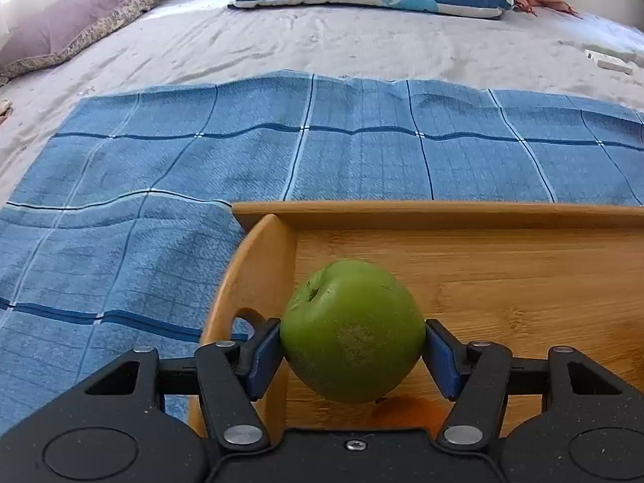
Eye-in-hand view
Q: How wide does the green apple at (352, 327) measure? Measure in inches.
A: 2.0 inches
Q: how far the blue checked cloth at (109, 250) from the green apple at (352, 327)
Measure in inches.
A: 8.1 inches
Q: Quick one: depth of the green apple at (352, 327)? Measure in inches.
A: 4.7 inches
